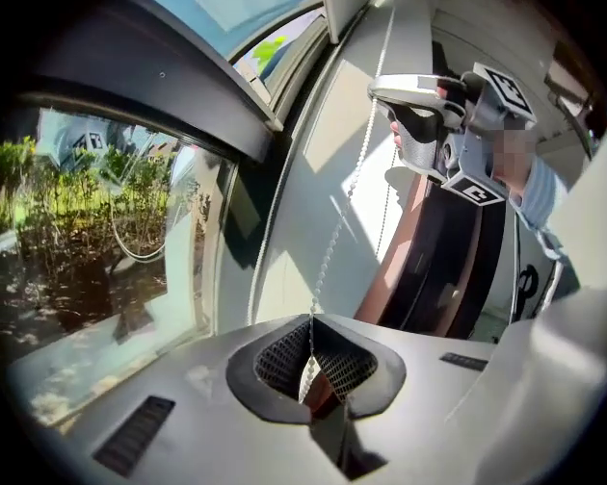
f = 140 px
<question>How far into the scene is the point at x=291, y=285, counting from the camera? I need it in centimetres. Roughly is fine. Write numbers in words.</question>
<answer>thirty-four centimetres</answer>
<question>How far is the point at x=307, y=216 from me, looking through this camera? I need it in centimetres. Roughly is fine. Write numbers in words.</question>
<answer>thirty centimetres</answer>
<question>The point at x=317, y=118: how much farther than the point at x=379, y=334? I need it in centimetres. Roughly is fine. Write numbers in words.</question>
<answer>twenty centimetres</answer>
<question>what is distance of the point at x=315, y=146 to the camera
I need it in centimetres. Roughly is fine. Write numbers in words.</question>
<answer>twenty-seven centimetres</answer>
